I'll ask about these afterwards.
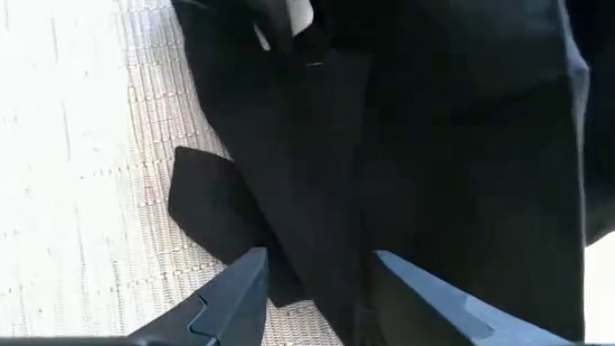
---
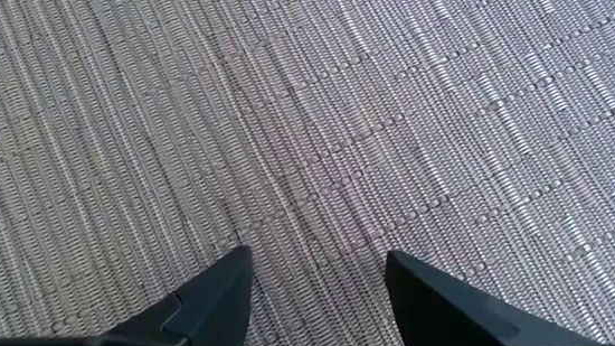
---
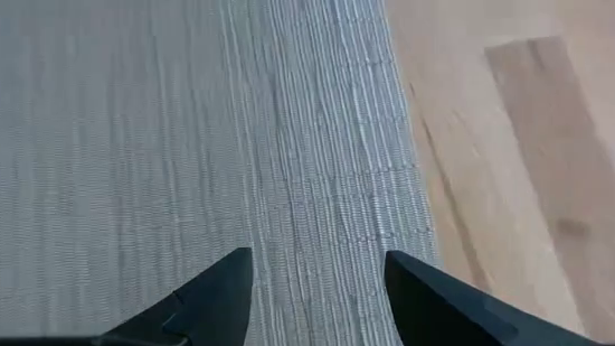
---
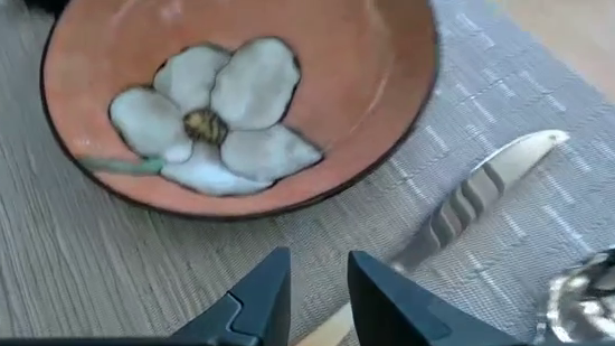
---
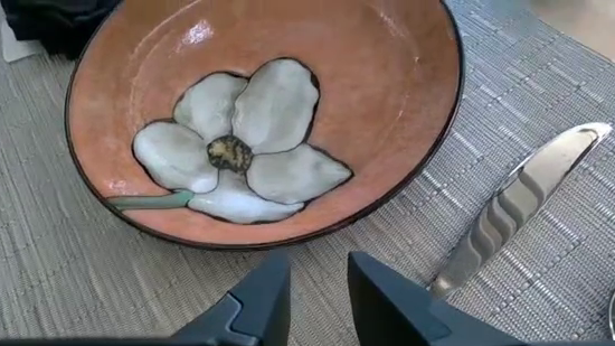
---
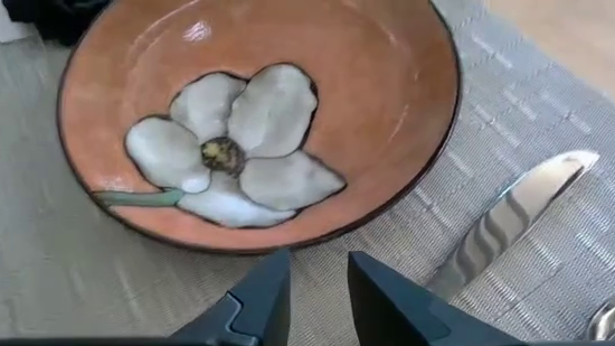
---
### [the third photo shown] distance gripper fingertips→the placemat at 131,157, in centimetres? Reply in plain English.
Measured at the fingertips, my distance to the placemat at 131,157 is 11.1 cm.

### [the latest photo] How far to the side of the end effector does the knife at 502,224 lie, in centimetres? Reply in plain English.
Seen from the wrist camera, the knife at 502,224 is offset from the fingertips by 9.3 cm to the right.

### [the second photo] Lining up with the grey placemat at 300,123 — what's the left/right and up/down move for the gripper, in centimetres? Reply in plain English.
To line the gripper up with the grey placemat at 300,123, it should move 0.7 cm to the left and 3.8 cm up.

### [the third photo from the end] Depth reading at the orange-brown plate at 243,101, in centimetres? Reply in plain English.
From where the picture was taken, the orange-brown plate at 243,101 is about 20.0 cm away.

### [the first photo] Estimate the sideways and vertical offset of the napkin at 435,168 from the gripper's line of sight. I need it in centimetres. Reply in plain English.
Getting the TCP in line with the napkin at 435,168 takes 5.2 cm to the right and 1.5 cm up.

